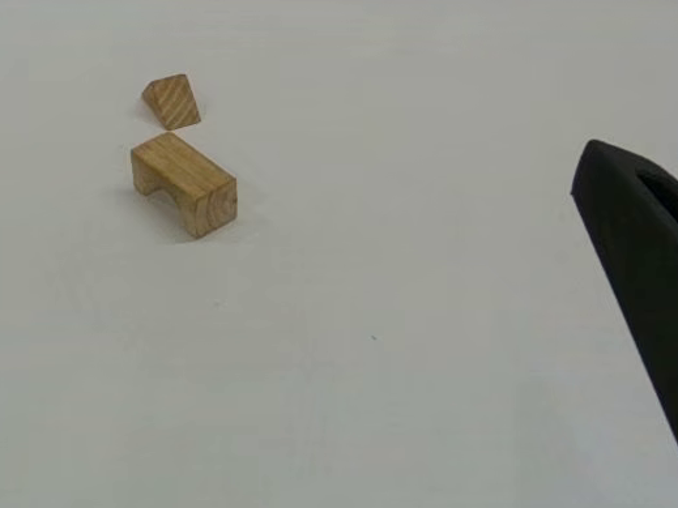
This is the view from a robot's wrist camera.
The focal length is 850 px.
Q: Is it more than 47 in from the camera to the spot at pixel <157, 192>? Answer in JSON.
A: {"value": false}
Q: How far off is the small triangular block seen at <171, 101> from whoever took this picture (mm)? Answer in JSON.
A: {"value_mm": 535}
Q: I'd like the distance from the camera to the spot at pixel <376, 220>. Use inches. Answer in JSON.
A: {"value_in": 19.2}
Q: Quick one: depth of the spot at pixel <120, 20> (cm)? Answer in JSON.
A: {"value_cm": 62.8}
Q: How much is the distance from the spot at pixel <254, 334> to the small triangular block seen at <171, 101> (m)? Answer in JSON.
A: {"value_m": 0.193}
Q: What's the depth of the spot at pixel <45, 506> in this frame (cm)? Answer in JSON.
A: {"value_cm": 34.1}
